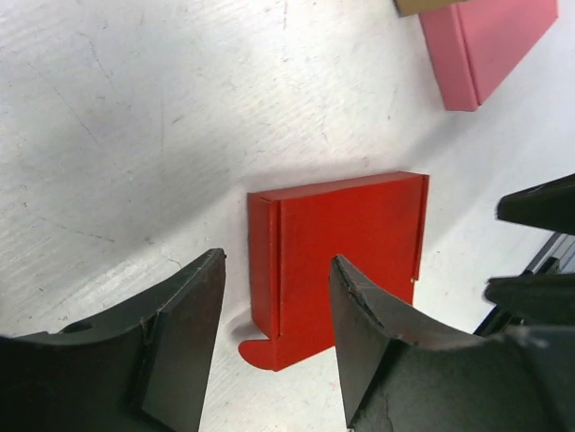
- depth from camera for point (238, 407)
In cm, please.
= 23.8
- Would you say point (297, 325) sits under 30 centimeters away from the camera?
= yes
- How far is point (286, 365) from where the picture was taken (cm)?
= 22.2
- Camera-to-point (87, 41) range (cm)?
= 14.7
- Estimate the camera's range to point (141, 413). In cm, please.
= 7.1
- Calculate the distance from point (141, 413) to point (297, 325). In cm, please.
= 15.4
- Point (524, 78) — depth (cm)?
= 34.4
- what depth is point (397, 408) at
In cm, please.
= 6.1
